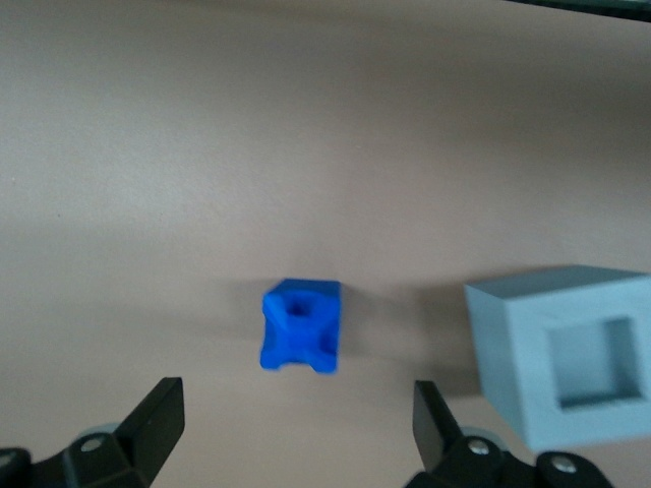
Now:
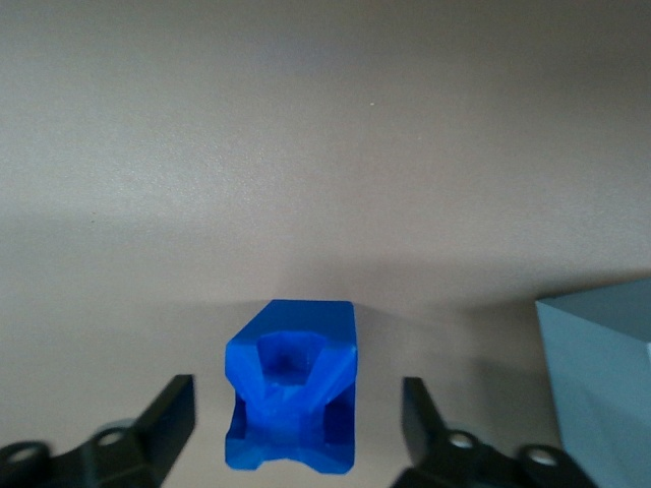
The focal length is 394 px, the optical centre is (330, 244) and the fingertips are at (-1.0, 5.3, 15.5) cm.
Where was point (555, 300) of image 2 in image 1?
[479, 284]
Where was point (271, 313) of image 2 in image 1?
[286, 283]
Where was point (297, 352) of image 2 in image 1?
[304, 303]
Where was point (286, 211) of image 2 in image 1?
[297, 218]
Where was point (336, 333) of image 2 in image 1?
[328, 293]
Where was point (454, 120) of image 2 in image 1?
[413, 159]
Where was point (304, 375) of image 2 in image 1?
[310, 314]
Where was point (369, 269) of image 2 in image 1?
[352, 259]
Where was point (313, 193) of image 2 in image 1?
[316, 206]
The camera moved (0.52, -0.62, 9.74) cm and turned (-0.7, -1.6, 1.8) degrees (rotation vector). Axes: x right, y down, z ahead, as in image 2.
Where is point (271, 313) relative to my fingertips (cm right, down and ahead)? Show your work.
Match in image 1: (286, 283)
Lens distortion: small
With the camera's turn undone = (286, 283) rotated by (0.7, 1.6, -1.8) degrees = (298, 279)
Parallax in y = 279 - 313 = -34 px
Pixels from centre = 279 - 244 = 35 px
Depth = (focal length * move down - pixels from centre * move ahead) / parallax = (394 * (-0.62) - 35 * 9.74) / (-34) = (-244.28 - 340.9) / (-34) = -585.18 / (-34) = 17.2 cm
Right of the camera = (x - centre x) * depth / focal length = (271 - 330) * 17.2 / 394 = -2.6 cm
Down from the camera = (y - centre y) * depth / focal length = (313 - 244) * 17.2 / 394 = 3.0 cm
Offset = (right, down, depth) - fingertips = (-2.6, 3.0, 17.2) - (-1.0, 5.3, 15.5) = (-1.6, -2.3, 1.7) cm
Would closing now pinch that exact spot? no
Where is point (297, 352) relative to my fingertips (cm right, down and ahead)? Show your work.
Match in image 1: (304, 303)
Lens distortion: small
With the camera's turn undone = (304, 303) rotated by (0.7, 1.6, -1.8) degrees = (317, 299)
Parallax in y = 299 - 352 = -53 px
Pixels from centre = 299 - 244 = 55 px
Depth = (focal length * move down - pixels from centre * move ahead) / parallax = (394 * (-0.62) - 55 * 9.74) / (-53) = (-244.28 - 535.7) / (-53) = -779.98 / (-53) = 14.7 cm
Right of the camera = (x - centre x) * depth / focal length = (297 - 330) * 14.7 / 394 = -1.2 cm
Down from the camera = (y - centre y) * depth / focal length = (352 - 244) * 14.7 / 394 = 4.0 cm
Offset = (right, down, depth) - fingertips = (-1.2, 4.0, 14.7) - (-1.0, 5.3, 15.5) = (-0.2, -1.3, -0.8) cm
Would closing now pinch that exact spot? maybe
